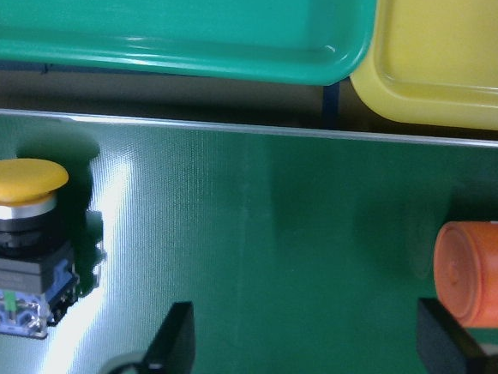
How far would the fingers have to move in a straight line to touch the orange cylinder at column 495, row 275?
8.2 centimetres.

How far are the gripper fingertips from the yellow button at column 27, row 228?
12.5 centimetres.

